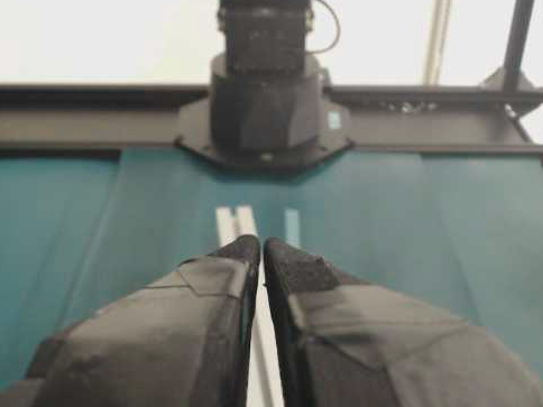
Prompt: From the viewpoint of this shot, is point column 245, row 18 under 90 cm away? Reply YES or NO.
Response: YES

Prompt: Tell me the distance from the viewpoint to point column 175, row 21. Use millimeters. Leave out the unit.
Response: 1328

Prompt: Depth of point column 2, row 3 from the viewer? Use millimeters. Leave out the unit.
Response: 1319

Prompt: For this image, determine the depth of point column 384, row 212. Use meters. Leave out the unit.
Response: 0.700

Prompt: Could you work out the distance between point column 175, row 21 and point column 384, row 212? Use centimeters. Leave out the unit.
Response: 77.3

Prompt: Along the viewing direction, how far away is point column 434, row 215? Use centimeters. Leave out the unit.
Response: 69.5

